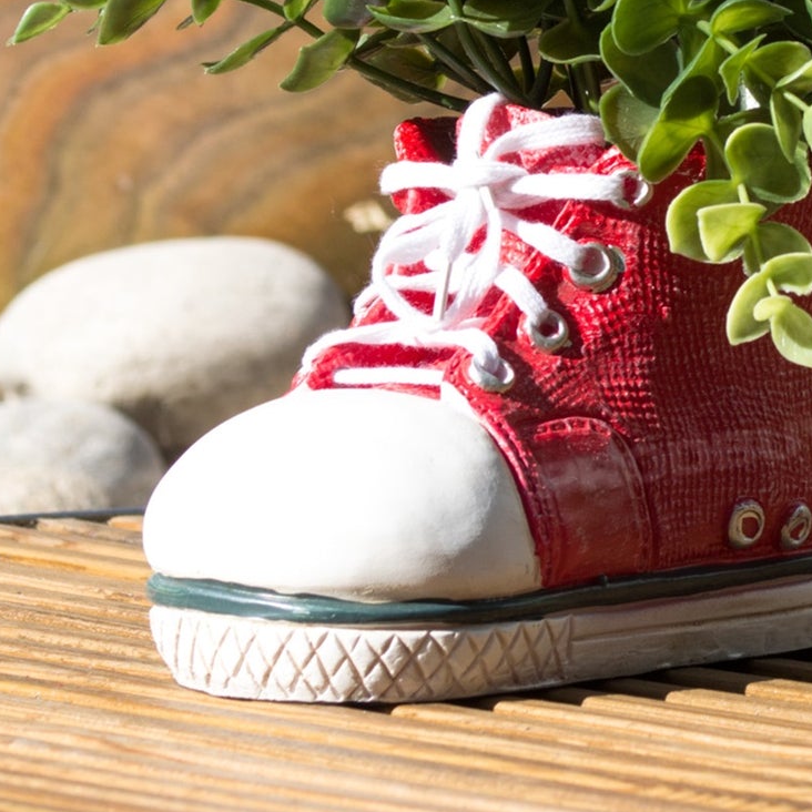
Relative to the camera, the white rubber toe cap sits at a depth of 695 mm.
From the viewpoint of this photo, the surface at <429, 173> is 749 mm away.
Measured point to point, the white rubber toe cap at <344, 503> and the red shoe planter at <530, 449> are 43 mm apart.
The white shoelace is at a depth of 737 mm.
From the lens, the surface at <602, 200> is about 730 mm away.
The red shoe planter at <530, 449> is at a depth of 713 mm.
